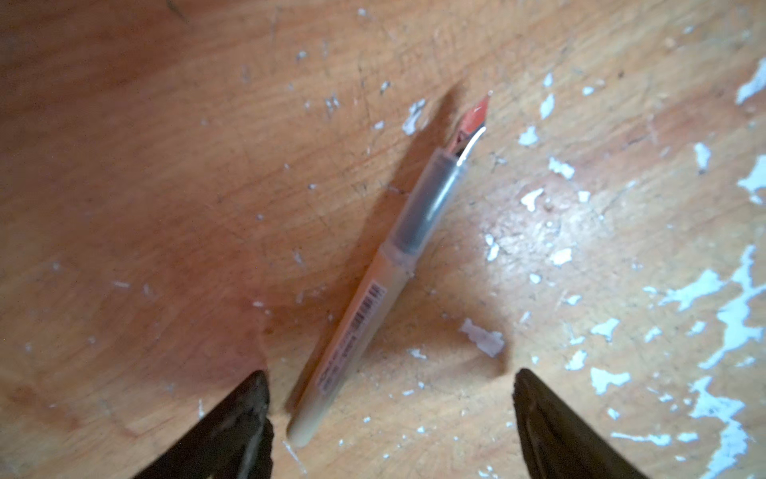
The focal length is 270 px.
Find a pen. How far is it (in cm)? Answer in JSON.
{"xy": [389, 273], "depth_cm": 7.8}
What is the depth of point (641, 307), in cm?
9.6
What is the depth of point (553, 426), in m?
0.072
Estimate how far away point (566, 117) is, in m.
0.074
